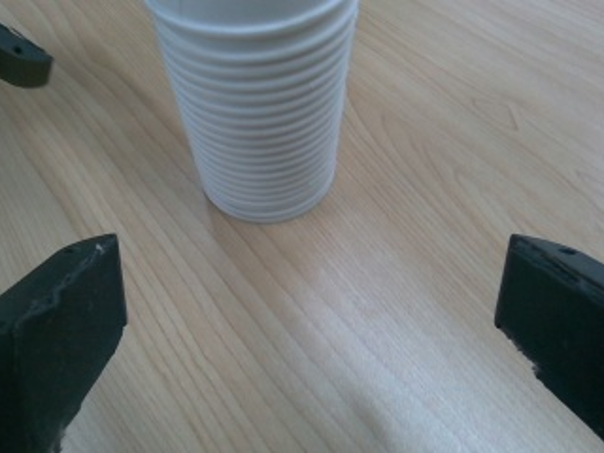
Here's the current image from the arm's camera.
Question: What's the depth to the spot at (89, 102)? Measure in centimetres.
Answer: 25.3

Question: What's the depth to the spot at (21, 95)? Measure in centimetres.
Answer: 25.6

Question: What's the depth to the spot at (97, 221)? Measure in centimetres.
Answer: 20.7

